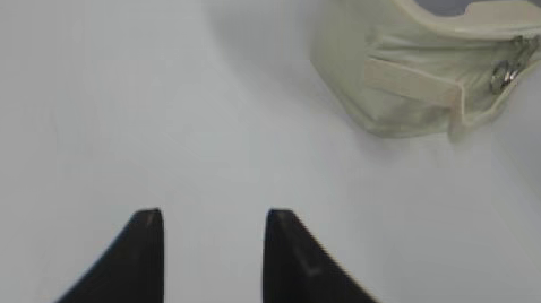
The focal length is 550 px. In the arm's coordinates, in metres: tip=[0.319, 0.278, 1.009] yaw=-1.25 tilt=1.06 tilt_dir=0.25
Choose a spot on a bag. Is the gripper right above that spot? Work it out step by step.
Bag: at (439, 25)
Going straight down, the gripper lands: below the picture
Offset right in the picture ≈ 0.178 m
Offset up in the picture ≈ 0.240 m
Picture right, in the arm's axes = (cos(yaw), sin(yaw)) = (cos(-1.25), sin(-1.25)) = (0.315, -0.949)
Picture up, in the arm's axes = (-sin(yaw), cos(yaw)) = (0.949, 0.315)
Move = offset right * picture right + offset up * picture up = 0.178 * (0.315, -0.949) + 0.240 * (0.949, 0.315) = (0.284, -0.093) m
New position = tip + move = (0.319, 0.278) + (0.284, -0.093) = (0.603, 0.185) m
Distance to move = sqrt(0.284^2 + (-0.093)^2) = 0.299 m
Lined up (within 0.02 m)? 0.299 >= 0.02, so no
